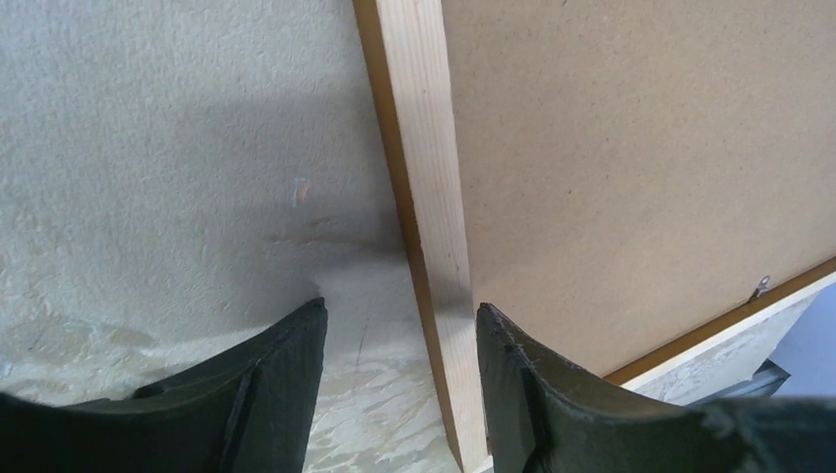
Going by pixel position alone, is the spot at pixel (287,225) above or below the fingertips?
above
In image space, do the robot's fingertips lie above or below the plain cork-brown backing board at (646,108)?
below
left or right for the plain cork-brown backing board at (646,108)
right
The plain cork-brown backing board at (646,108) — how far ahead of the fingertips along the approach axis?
53 millimeters
